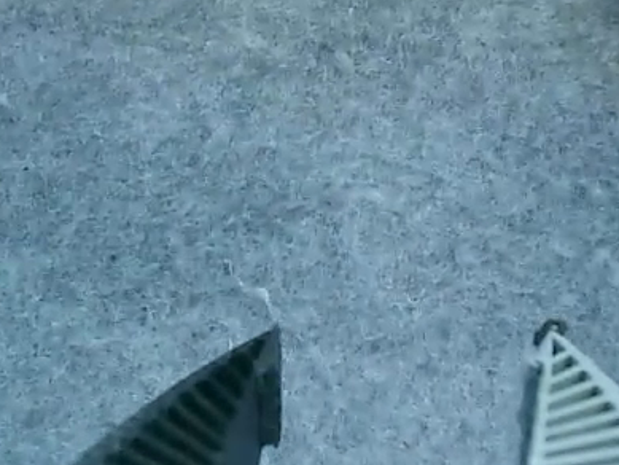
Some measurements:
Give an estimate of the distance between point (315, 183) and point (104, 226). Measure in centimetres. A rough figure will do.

7 centimetres.

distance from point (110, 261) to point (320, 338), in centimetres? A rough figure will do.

7 centimetres.

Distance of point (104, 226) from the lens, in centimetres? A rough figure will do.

23 centimetres.

